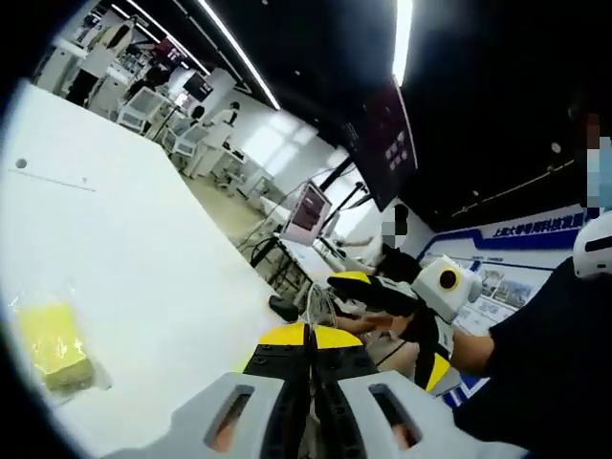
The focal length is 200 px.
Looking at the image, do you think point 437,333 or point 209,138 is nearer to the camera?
point 437,333

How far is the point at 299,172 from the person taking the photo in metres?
4.810

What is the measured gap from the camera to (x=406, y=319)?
0.766 ft

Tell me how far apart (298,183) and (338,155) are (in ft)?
3.964

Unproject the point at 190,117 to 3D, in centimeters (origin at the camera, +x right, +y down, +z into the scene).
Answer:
(-173.0, -163.6, 223.8)

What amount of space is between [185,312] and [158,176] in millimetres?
550

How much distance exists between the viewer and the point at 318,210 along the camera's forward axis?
901mm

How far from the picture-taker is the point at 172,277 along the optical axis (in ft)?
1.031

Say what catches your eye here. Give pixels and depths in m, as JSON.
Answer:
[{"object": "dark wall screen", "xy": [387, 143], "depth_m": 0.731}]

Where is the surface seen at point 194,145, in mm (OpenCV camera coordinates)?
(-1735, -1263, 2509)

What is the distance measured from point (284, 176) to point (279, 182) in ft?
0.605

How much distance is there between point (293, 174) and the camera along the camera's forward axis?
15.816 ft

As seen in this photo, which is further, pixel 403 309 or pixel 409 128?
pixel 409 128

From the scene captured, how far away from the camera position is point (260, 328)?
0.400m

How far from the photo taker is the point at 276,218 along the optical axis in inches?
80.58

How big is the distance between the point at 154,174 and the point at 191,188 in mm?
2633

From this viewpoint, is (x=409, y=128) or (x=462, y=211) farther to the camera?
(x=462, y=211)

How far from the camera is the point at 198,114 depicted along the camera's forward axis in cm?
229.4
